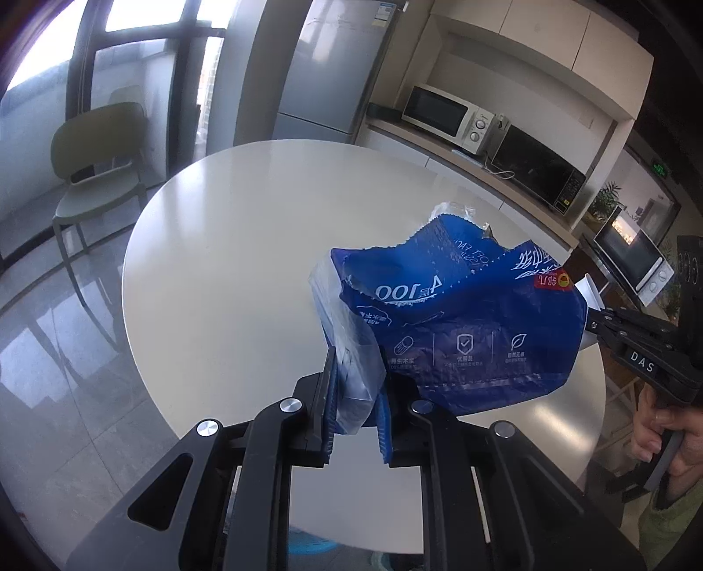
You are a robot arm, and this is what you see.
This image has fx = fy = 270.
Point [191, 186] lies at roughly 30 centimetres from the camera.
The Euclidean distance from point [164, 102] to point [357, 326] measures 210 centimetres.
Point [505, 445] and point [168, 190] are 40 centimetres apart.
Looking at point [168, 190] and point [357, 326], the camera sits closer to point [357, 326].
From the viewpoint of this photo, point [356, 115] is 112 centimetres away.
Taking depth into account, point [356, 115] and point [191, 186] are 111 centimetres apart.
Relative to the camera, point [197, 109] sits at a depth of 134 centimetres.
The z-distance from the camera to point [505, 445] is 6 centimetres.
